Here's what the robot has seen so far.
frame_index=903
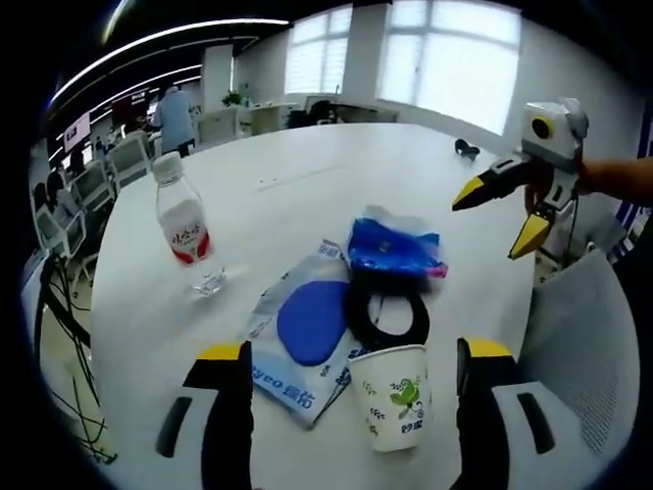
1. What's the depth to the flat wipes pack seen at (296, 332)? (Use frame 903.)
20.9 centimetres
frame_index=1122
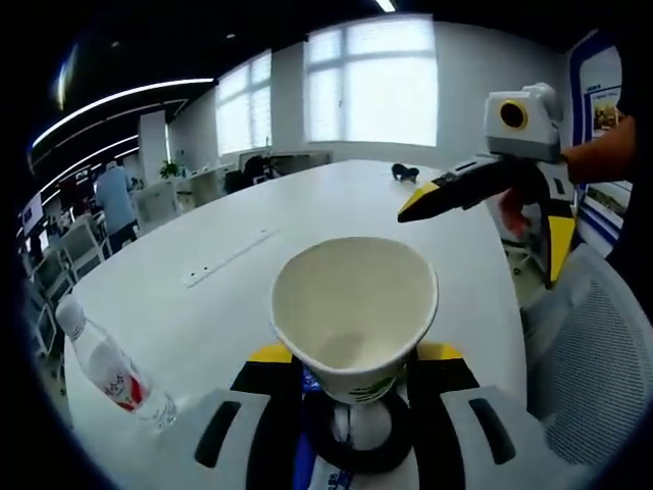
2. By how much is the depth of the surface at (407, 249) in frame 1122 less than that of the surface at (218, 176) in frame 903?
40.3 centimetres
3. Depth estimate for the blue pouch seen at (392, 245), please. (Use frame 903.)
27.6 centimetres
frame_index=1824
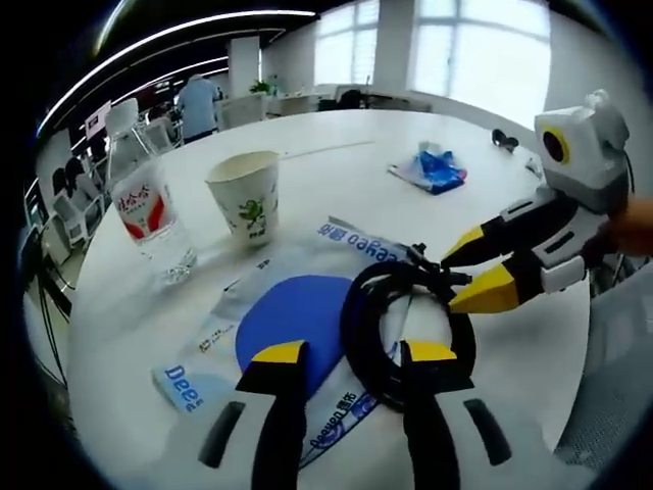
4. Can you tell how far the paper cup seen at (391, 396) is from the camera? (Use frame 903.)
12.7 centimetres
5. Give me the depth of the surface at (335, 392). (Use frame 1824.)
11.2 centimetres
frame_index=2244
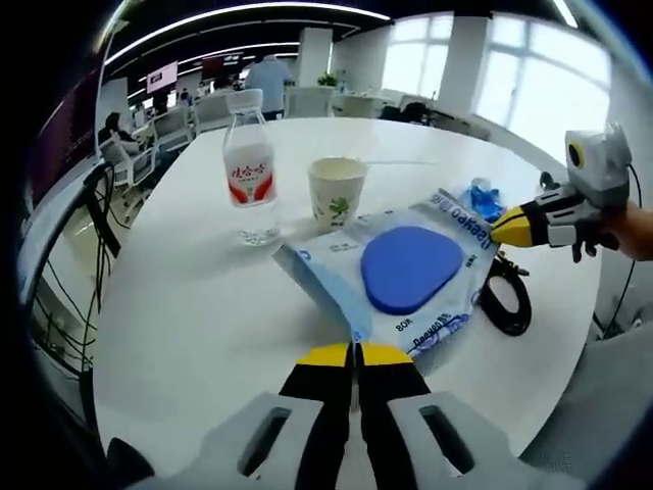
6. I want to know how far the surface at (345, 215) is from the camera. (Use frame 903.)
39.6 centimetres
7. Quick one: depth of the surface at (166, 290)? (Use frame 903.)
22.8 centimetres
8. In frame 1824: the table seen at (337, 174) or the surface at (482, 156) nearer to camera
the table seen at (337, 174)
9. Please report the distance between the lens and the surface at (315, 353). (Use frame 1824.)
12.6 centimetres
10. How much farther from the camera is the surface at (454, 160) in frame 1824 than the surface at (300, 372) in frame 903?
18.5 centimetres
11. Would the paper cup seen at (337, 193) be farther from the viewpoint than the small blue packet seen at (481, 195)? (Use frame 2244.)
no
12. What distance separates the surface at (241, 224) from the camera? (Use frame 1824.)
18.2 centimetres
